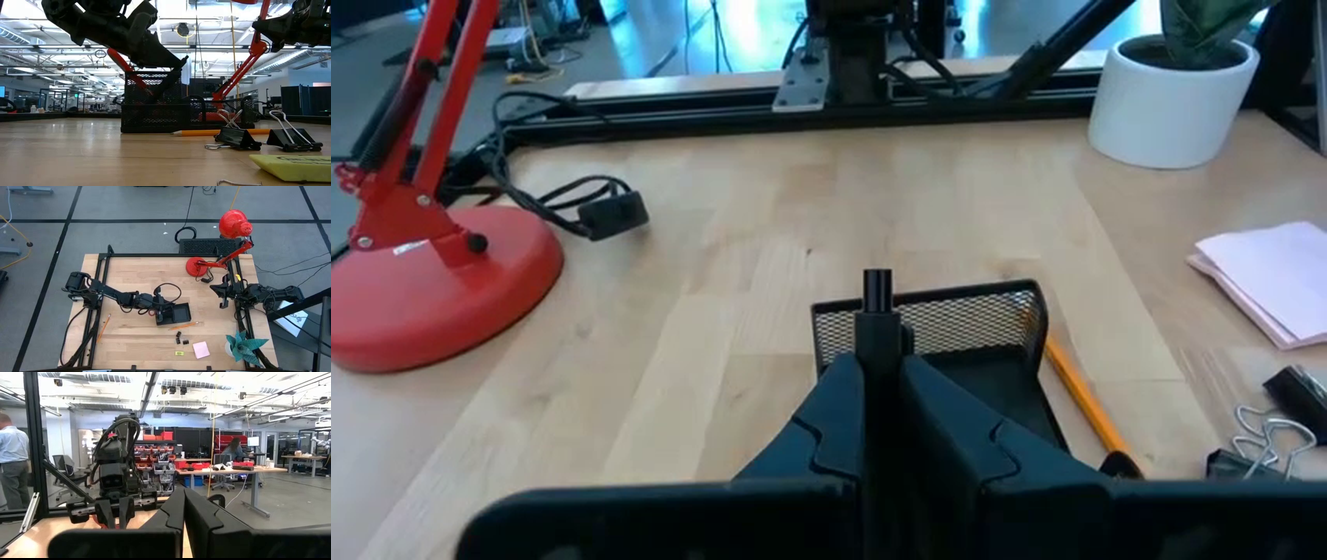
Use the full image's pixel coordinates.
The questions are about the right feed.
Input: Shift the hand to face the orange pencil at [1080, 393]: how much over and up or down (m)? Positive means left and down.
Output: -0.106, 0.074
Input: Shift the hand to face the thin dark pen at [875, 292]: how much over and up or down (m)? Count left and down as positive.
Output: 0.001, -0.017
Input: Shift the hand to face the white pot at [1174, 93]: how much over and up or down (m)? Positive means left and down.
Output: -0.227, -0.062
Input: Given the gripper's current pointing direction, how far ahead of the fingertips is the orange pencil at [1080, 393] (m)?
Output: 0.109
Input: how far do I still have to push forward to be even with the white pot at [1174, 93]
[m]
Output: 0.279
